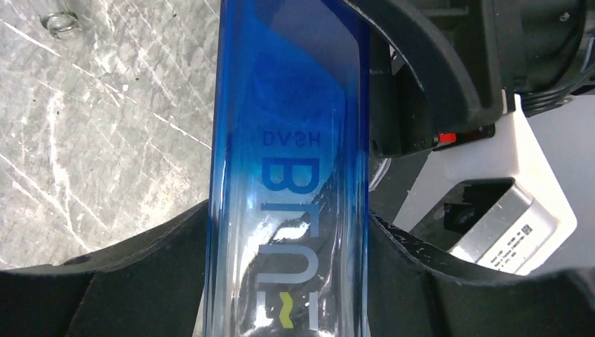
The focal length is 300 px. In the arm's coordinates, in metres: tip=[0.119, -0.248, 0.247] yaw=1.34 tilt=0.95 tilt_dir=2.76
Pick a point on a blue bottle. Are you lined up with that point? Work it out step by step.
Blue bottle: pixel (285, 288)
Where the gripper would land if lowered vertically: (284, 206)
Offset right in the image: about -0.005 m
Offset up in the image: about -0.029 m
Image right, in the arm's axes = (cos(yaw), sin(yaw)) = (cos(1.34), sin(1.34)) = (0.229, 0.973)
Image up, in the arm's axes = (-sin(yaw), cos(yaw)) = (-0.973, 0.229)
Move = offset right * image right + offset up * image up = -0.005 * (0.229, 0.973) + (-0.029) * (-0.973, 0.229) = (0.027, -0.012) m
Target = tip + move = (0.119, -0.248) + (0.027, -0.012) = (0.146, -0.260) m
Length of the move = sqrt(0.027^2 + (-0.012)^2) = 0.030 m
Lined up (within 0.02 m)? 0.030 >= 0.02, so no
